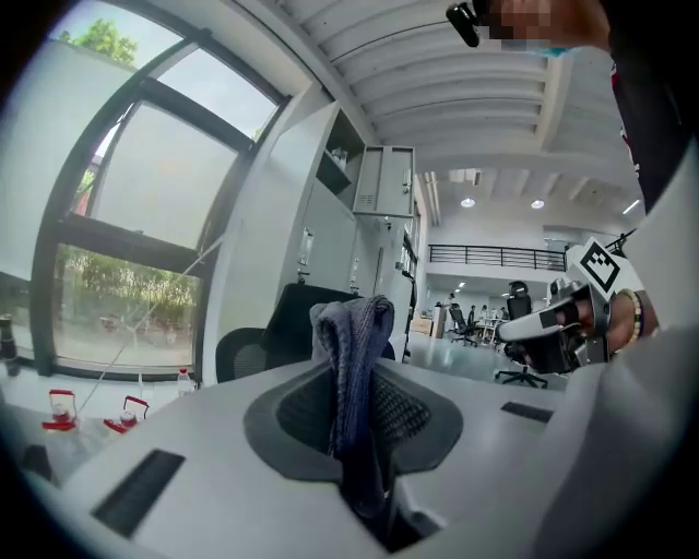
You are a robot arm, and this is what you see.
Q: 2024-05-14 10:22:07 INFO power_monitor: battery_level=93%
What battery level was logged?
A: 93%
Q: What's the camera's distance to the point at (319, 223)? In cm, please.
A: It's 52.0 centimeters away.
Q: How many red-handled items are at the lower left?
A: Two
Q: Which is nearer in depth, the point at (429, 363) or the point at (391, 129)?
A: The point at (391, 129) is in front.
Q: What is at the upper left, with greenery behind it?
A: It is a large window with a dark frame.
Q: Less than 17 centimeters from the camera: is that where the chair at (286, 318) is? True or false?
A: False
Q: The point at (250, 156) vs the point at (446, 311), which is nearer the lens?
A: The point at (250, 156) is closer.
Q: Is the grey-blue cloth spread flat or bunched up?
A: The cloth is bunched up and draped over.
